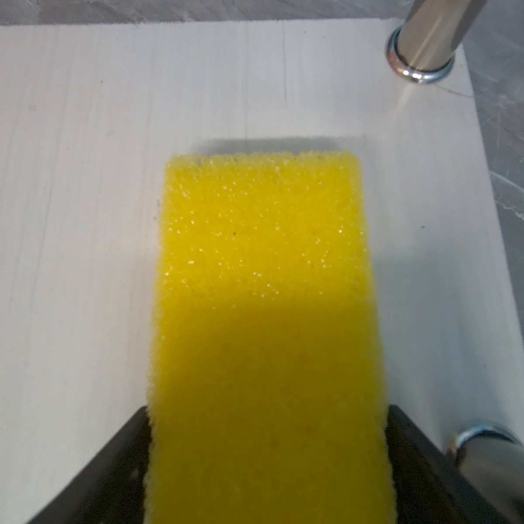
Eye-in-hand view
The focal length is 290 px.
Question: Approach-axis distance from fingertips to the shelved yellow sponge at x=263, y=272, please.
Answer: 16 mm

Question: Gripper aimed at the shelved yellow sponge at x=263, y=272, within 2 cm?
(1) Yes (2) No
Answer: 2

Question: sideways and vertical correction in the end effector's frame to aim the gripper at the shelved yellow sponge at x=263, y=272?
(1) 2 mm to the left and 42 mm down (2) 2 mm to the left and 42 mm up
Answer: 2

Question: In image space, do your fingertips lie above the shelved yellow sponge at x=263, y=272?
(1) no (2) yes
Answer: 1

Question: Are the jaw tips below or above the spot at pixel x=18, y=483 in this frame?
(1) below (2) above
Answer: 2

